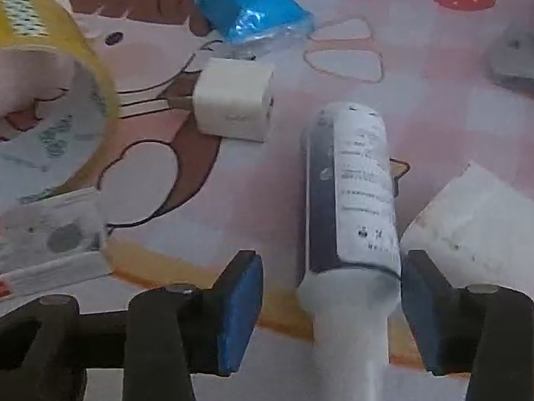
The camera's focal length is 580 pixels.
(1) Viewing this photo the right way up, on which side of the dark tube bottle located at 348,189 does the white charger cube located at 233,101 appear: right or left?
Solution: Left
(2) Compared with the spot now at the image centre, does the dark tube bottle located at 348,189 slip out of the picture later or earlier when the camera turns left?
Solution: Earlier
(3) With y measured upward from the image's bottom edge, which of the white charger cube located at 233,101 or the dark tube bottle located at 348,189 comes first when sorting by y descending?
Solution: The white charger cube
